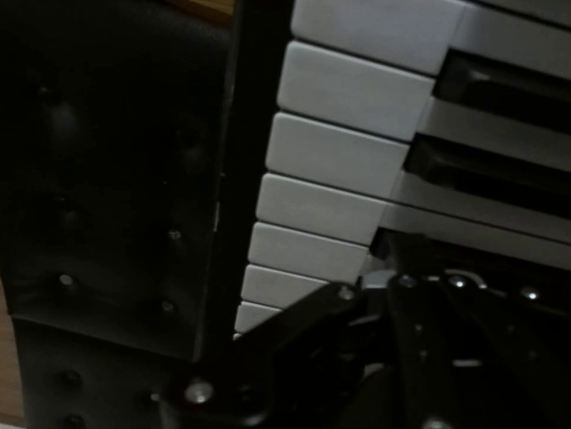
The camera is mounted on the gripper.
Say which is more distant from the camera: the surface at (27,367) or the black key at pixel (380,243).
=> the surface at (27,367)
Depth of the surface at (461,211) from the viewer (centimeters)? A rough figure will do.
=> 16 cm
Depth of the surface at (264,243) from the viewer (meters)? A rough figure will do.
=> 0.18 m
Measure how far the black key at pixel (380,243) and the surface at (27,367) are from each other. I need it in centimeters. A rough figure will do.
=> 79 cm
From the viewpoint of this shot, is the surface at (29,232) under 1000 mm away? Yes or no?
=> yes
